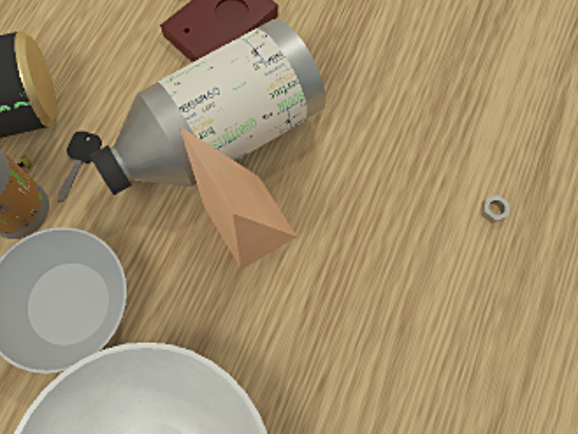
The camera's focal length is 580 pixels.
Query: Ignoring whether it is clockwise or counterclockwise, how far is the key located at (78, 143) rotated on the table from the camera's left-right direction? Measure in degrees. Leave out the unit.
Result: 73
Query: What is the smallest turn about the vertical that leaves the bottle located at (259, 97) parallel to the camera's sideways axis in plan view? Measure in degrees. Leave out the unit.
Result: 33
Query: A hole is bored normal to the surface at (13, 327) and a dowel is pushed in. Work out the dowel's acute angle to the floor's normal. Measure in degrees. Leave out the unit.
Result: 57
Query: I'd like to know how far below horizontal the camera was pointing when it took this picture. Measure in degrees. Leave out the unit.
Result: 74
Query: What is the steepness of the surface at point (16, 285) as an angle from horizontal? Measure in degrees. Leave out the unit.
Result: 57
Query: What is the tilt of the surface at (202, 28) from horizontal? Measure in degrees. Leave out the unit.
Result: 0
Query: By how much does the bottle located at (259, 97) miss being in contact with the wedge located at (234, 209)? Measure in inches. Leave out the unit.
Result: 0.3
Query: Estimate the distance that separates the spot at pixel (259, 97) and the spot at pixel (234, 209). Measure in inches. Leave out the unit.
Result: 4.3
